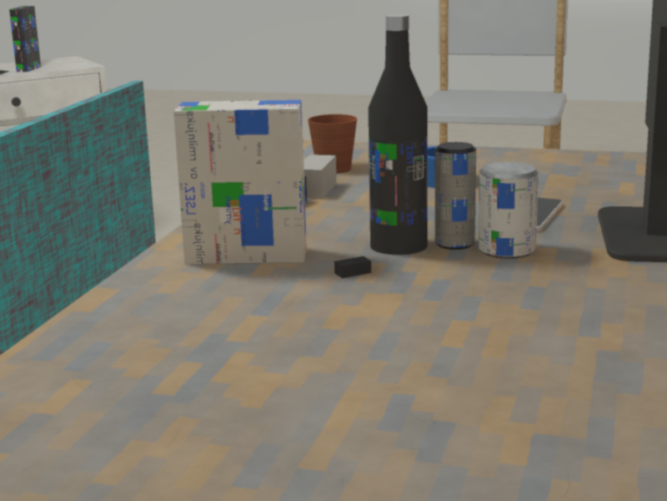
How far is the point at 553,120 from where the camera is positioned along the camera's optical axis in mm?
3278

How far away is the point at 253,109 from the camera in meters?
1.350

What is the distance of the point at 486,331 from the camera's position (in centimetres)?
118.0

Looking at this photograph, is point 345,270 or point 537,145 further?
point 537,145

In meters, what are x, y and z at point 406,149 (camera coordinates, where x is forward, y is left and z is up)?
(1.386, -0.092, 0.126)

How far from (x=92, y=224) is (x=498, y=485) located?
1.277 metres

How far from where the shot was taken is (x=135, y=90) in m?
2.130

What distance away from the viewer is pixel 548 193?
1693 millimetres

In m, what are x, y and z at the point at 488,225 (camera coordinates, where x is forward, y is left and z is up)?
(1.398, -0.197, 0.031)

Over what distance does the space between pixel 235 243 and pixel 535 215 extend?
15.09 inches

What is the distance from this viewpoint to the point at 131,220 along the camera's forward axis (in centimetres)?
214.7

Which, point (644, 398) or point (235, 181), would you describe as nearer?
point (644, 398)

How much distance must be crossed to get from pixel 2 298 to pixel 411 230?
0.697 metres

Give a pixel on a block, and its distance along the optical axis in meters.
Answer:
(353, 266), 1.352 meters

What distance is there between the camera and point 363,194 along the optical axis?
171.1 cm

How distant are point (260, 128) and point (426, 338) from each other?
14.25 inches

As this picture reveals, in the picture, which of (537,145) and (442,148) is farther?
(537,145)

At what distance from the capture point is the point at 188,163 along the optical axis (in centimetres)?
137.3
